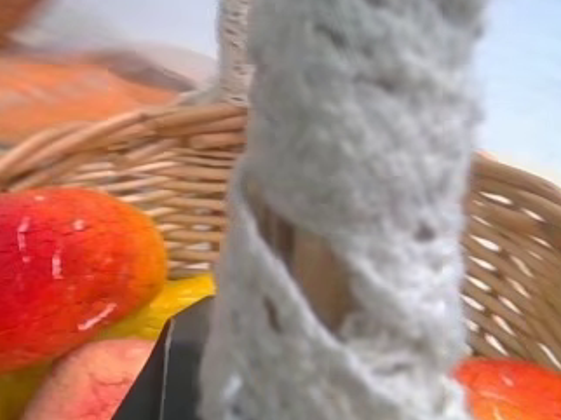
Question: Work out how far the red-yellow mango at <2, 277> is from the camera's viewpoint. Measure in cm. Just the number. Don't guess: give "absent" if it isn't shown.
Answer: 15.1

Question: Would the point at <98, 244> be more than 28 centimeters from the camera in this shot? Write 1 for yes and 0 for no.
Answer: 0

